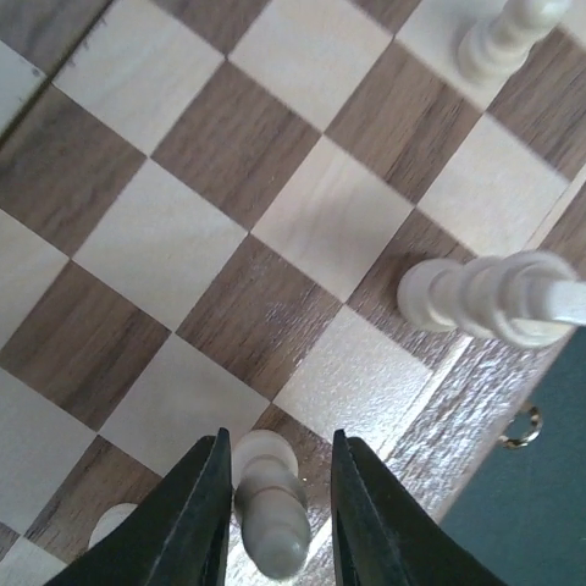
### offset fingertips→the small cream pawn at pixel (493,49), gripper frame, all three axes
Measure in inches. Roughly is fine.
2 in to the right; 3 in up; 2 in forward

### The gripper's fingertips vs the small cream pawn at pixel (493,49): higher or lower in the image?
lower

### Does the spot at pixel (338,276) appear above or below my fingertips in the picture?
above

